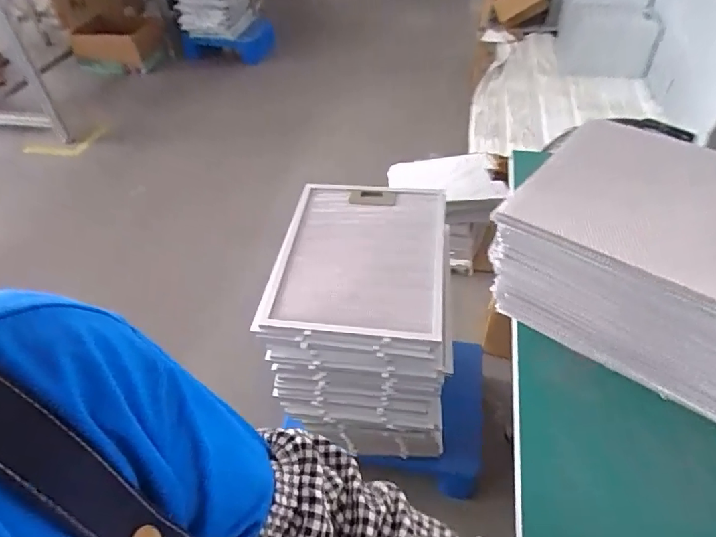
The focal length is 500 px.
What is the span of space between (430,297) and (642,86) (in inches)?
82.37

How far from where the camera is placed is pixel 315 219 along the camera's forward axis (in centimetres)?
92.2

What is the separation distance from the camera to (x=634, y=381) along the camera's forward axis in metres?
0.524

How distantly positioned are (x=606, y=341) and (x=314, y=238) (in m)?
0.519

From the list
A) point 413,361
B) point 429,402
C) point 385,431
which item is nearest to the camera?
point 413,361

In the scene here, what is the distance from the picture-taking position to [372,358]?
28.50 inches

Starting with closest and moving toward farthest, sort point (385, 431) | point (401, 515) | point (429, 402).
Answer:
1. point (401, 515)
2. point (429, 402)
3. point (385, 431)

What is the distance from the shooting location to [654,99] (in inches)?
87.94

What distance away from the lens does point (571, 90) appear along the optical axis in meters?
2.231

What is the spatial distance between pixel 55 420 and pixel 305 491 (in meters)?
0.185

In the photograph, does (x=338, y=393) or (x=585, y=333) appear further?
(x=338, y=393)

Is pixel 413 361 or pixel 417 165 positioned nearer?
pixel 413 361

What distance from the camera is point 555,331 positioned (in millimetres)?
559

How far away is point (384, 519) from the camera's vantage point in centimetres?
37.7

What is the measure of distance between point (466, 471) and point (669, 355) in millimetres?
781

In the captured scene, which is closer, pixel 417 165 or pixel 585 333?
pixel 585 333

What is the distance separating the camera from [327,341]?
714mm

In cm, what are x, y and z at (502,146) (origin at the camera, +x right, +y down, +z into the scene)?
(72.0, -60.6, 247.2)

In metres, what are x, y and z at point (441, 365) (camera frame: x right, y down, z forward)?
(0.122, 0.143, 0.727)

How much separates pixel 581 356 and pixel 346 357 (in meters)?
0.324

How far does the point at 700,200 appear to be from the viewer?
0.507 metres

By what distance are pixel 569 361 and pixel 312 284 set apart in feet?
1.327

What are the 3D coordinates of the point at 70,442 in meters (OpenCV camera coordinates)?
(-0.123, 0.074, 0.212)
